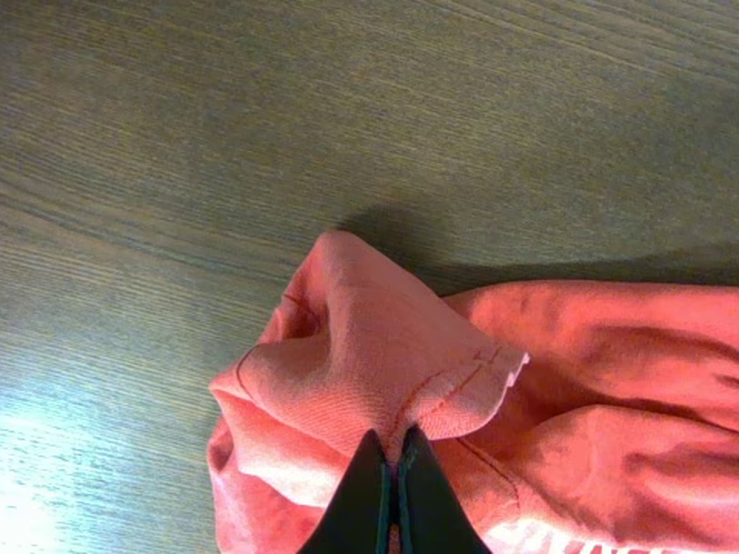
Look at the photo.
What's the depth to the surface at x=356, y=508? about 6.5 cm
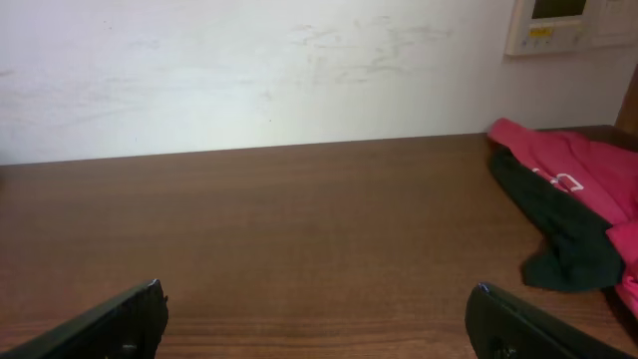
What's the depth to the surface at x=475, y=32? about 54.2 cm
